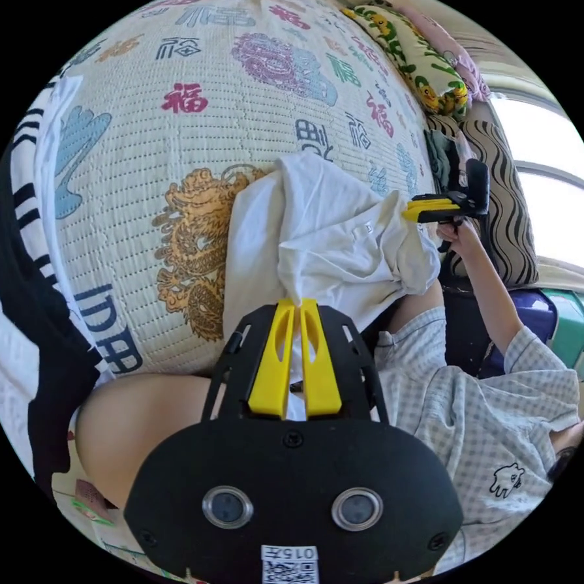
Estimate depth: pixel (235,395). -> Judging by eye, pixel (235,395) is 2.5 inches from the camera.
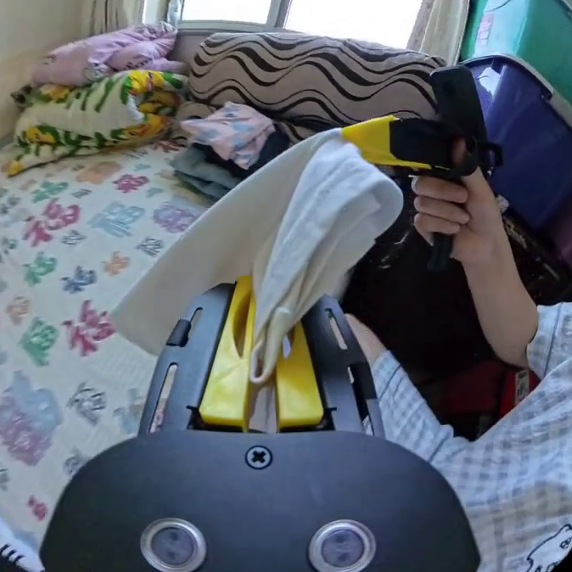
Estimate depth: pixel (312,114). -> Judging by eye, pixel (312,114) is 28.7 inches from the camera.
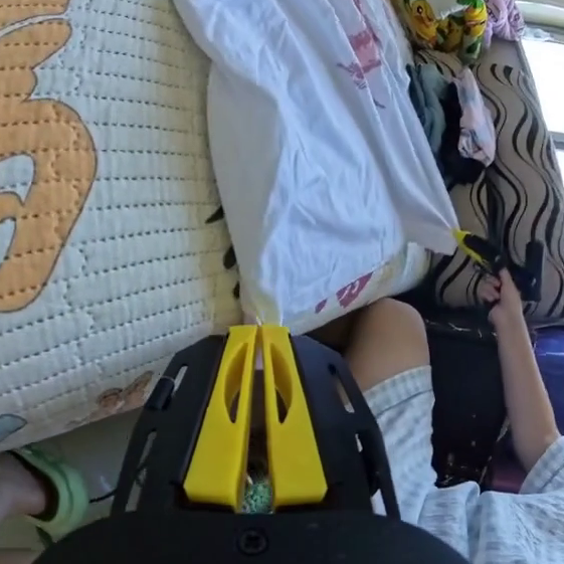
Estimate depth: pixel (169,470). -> Judging by eye, pixel (169,470) is 2.2 inches from the camera.
